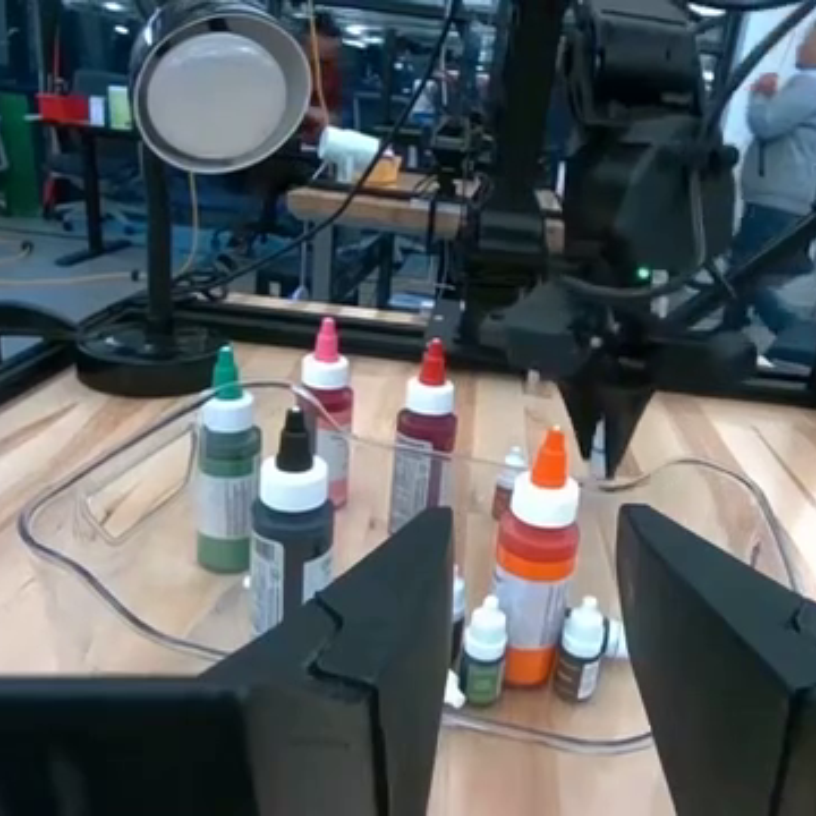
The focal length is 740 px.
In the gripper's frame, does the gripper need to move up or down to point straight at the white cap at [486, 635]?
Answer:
Down.
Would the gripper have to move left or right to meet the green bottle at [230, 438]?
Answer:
Left.
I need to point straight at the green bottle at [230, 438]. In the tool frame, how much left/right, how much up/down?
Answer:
13.4 cm left, then 8.0 cm down.
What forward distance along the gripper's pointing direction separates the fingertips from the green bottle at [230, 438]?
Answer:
24.4 cm.
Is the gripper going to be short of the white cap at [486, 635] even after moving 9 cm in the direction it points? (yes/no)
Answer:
Yes.
